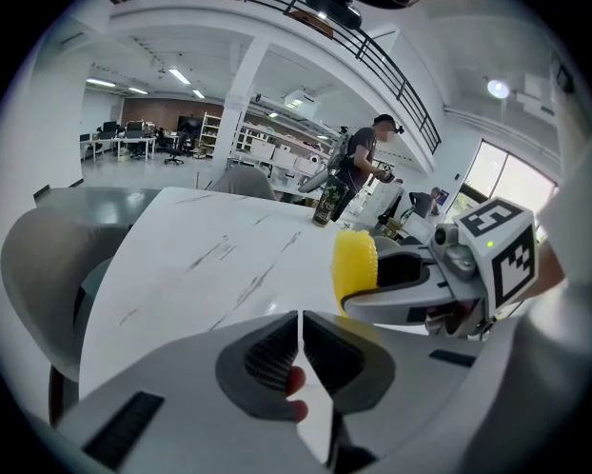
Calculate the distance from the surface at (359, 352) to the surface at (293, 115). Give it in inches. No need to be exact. 105
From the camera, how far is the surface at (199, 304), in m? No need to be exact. 0.17
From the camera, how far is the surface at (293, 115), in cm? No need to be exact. 187
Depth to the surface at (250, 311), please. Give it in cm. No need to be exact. 20
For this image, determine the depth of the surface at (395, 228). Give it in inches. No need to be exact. 124
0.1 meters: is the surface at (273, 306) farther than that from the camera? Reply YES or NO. YES
